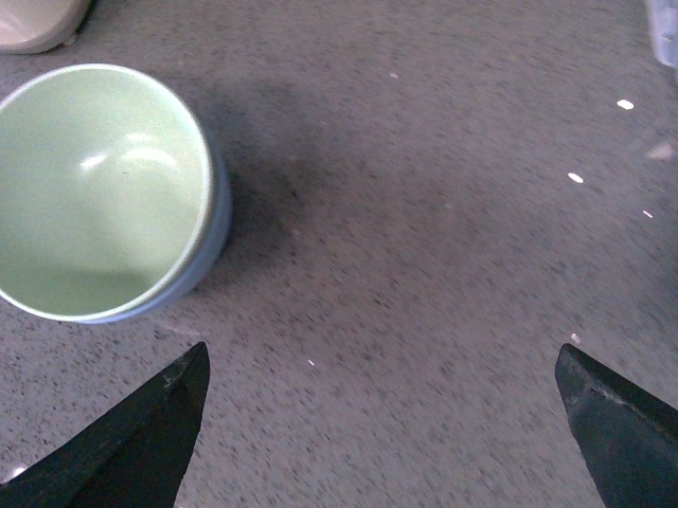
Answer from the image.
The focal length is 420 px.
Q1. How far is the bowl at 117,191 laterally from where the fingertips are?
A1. left 156 millimeters

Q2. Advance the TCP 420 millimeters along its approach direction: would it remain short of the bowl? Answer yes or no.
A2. no

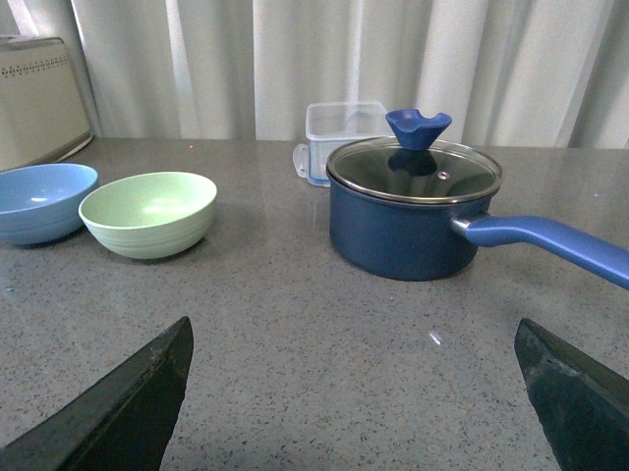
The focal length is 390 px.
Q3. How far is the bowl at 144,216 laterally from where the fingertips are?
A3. left 211 millimeters

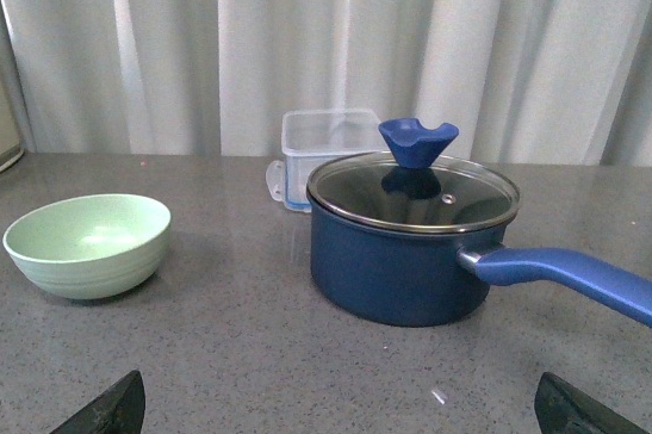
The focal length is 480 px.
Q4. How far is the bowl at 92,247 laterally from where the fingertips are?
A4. left 206 millimeters

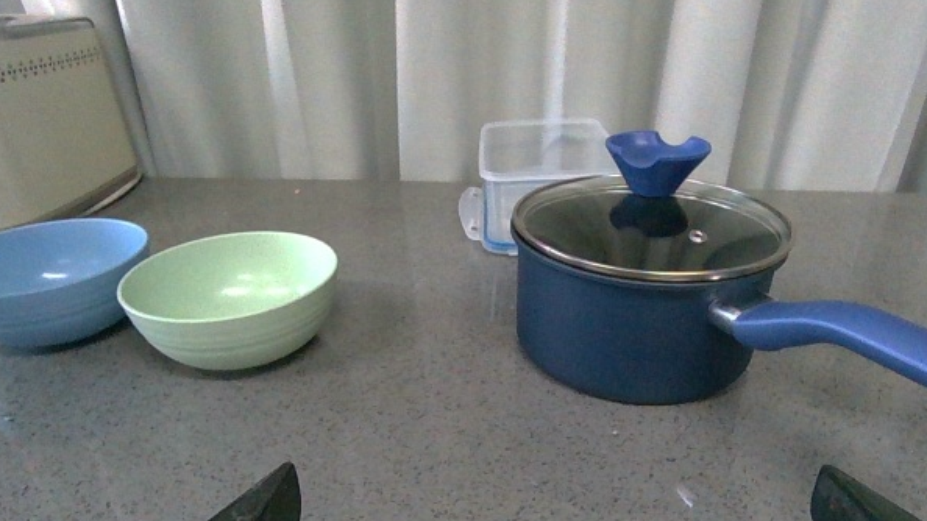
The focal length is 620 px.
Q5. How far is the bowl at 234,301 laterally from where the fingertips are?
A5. left 204 millimeters

